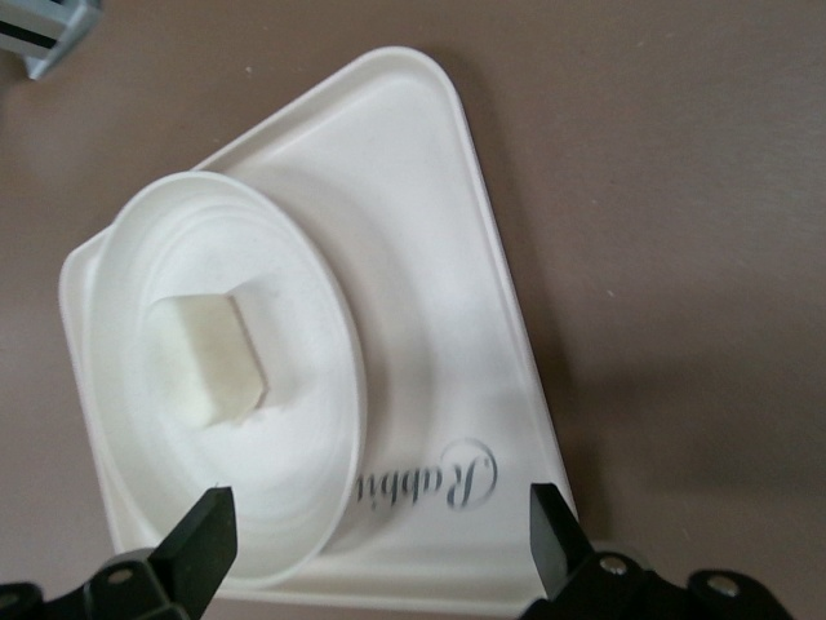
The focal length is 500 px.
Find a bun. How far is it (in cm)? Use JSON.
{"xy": [208, 361], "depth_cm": 22.4}
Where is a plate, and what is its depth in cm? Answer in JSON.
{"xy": [298, 336], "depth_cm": 24.1}
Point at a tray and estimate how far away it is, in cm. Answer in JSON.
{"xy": [439, 286], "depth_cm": 20.1}
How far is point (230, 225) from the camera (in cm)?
25.4
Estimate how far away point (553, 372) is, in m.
0.185
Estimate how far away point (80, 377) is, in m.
0.345
